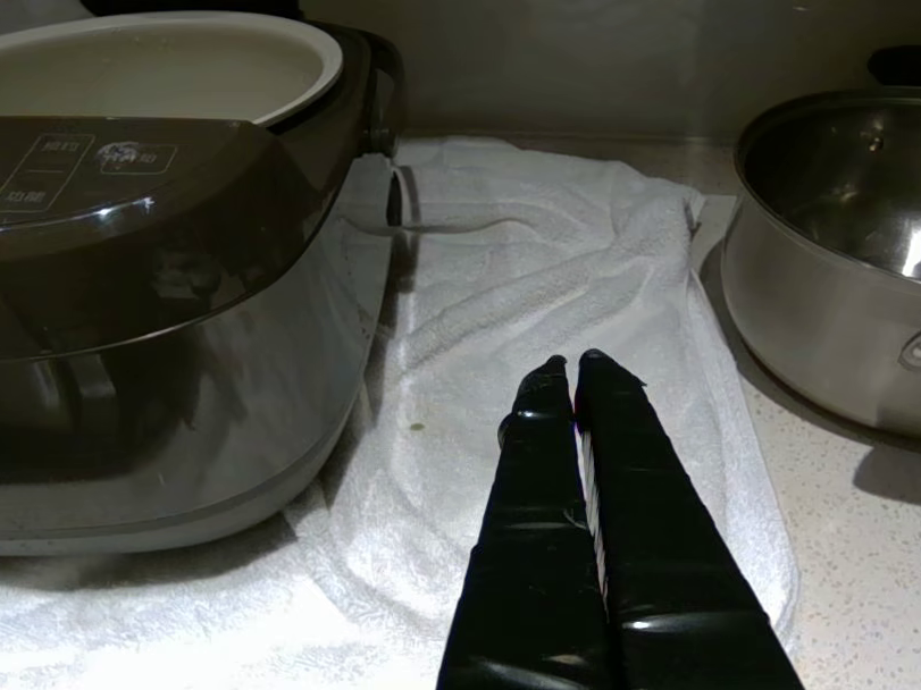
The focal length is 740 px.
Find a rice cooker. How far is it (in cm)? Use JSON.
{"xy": [89, 282], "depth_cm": 22.7}
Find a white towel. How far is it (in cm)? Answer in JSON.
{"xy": [219, 665], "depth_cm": 31.8}
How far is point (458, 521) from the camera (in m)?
0.365
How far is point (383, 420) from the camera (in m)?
0.416
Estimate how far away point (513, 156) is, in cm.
58.8
